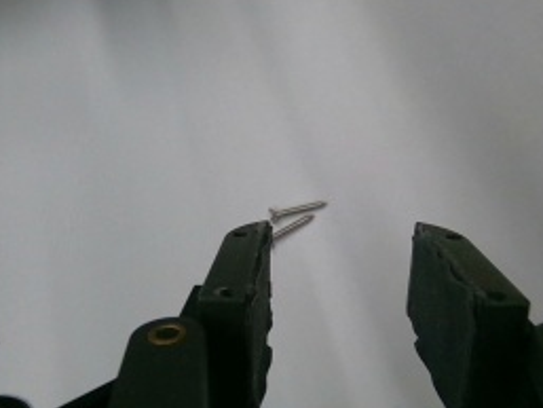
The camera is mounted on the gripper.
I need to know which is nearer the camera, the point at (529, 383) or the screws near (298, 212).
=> The point at (529, 383).
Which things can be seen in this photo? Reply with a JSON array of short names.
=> ["screws", "gripper fingers", "white surface"]
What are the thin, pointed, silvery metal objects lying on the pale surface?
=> They are small metal screws.
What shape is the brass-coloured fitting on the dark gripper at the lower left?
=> Round, like a ring
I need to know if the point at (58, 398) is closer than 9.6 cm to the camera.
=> No.
